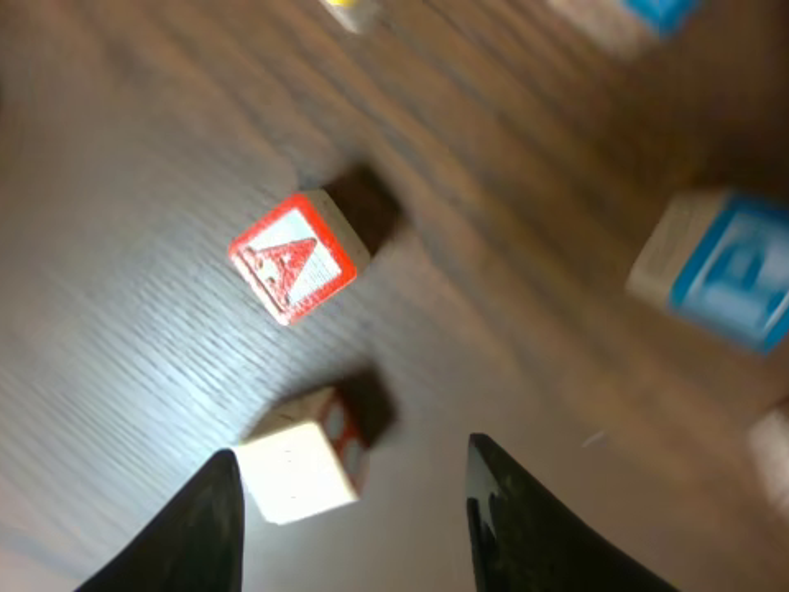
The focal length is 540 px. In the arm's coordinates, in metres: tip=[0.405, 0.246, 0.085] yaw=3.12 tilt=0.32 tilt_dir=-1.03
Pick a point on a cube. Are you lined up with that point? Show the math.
Cube: at (301, 454)
Going straight down, the gripper lands at: (385, 352)
Gap right in the picture ~ -0.022 m
Gap up in the picture ~ -0.027 m
Picture right, in the arm's axes = (cos(yaw), sin(yaw)) = (cos(3.12), sin(3.12)) = (-1.000, 0.022)
Picture up, in the arm's axes = (-sin(yaw), cos(yaw)) = (-0.022, -1.000)
Move = gap right * picture right + gap up * picture up = -0.022 * (-1.000, 0.022) + (-0.027) * (-0.022, -1.000) = (0.023, 0.027) m
Goal = tip + move = (0.405, 0.246) + (0.023, 0.027) = (0.428, 0.273) m
Length of the move = sqrt(0.023**2 + 0.027**2) = 0.035 m
Lined up (within 0.02 m)? 0.035 >= 0.02, so no
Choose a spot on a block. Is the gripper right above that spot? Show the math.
Block: at (735, 263)
Going straight down, the gripper lands at: (385, 352)
Gap right in the picture ~ 0.089 m
Gap up in the picture ~ 0.037 m
Picture right, in the arm's axes = (cos(yaw), sin(yaw)) = (cos(3.12), sin(3.12)) = (-1.000, 0.022)
Picture up, in the arm's axes = (-sin(yaw), cos(yaw)) = (-0.022, -1.000)
Move = gap right * picture right + gap up * picture up = 0.089 * (-1.000, 0.022) + 0.037 * (-0.022, -1.000) = (-0.090, -0.035) m
Goal = tip + move = (0.405, 0.246) + (-0.090, -0.035) = (0.315, 0.211) m
Length of the move = sqrt((-0.090)**2 + (-0.035)**2) = 0.097 m
Lined up (within 0.02 m)? 0.097 >= 0.02, so no
